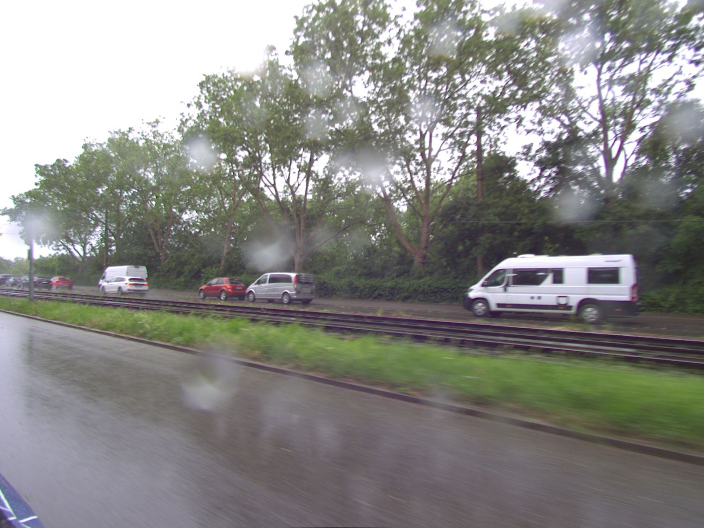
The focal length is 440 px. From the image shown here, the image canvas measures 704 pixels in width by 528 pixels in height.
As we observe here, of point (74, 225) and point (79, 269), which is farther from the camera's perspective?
point (79, 269)

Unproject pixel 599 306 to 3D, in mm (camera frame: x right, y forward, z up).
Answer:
(8796, 15851, -1473)

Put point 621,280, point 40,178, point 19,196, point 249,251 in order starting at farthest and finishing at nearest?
point 19,196 > point 40,178 > point 249,251 > point 621,280

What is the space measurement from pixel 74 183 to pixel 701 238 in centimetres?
5732

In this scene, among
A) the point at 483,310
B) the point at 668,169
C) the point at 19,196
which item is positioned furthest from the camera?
the point at 19,196

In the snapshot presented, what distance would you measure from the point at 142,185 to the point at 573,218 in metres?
39.4

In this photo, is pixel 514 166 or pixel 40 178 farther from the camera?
pixel 40 178

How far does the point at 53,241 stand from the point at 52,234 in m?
4.93

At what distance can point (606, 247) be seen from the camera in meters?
21.5

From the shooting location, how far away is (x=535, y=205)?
878 inches

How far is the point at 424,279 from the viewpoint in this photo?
26.7m

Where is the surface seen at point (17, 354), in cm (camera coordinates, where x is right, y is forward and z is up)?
(-624, 805, -165)

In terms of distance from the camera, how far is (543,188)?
23.1m

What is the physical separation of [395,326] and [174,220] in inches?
1628

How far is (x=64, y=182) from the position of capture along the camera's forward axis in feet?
172

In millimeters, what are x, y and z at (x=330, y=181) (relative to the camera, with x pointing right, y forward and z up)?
(-1966, 39846, 7344)

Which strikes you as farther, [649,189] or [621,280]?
[649,189]

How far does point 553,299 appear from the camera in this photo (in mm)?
16702

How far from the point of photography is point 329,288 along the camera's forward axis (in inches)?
1232

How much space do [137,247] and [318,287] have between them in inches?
1089

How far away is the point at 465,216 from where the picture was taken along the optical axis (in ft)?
83.0

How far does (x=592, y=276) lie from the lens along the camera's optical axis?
16053 mm

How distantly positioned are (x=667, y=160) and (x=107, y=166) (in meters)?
47.1
